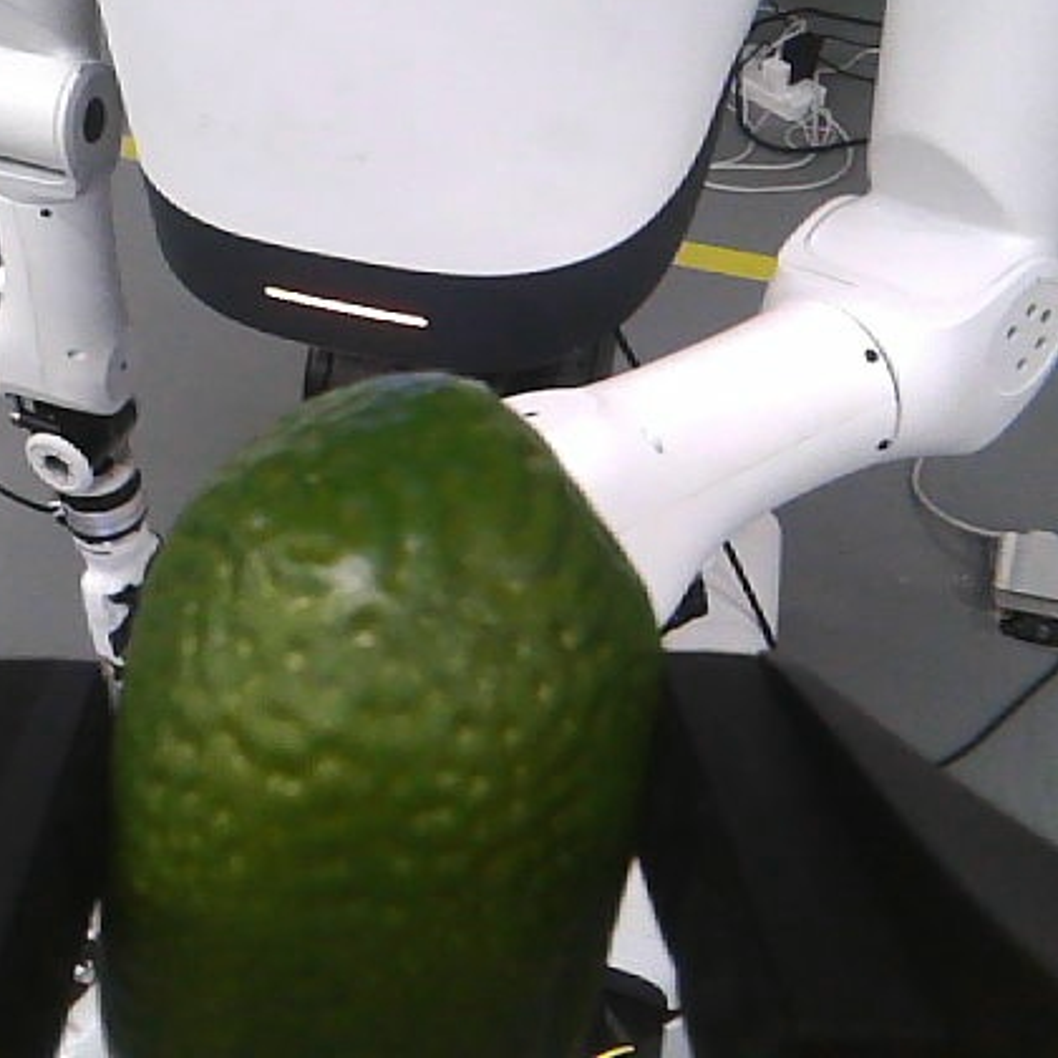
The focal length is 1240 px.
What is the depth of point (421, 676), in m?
0.10
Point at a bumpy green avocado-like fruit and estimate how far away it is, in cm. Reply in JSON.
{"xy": [389, 704], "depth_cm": 10.0}
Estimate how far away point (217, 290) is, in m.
0.57
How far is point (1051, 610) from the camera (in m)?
1.32
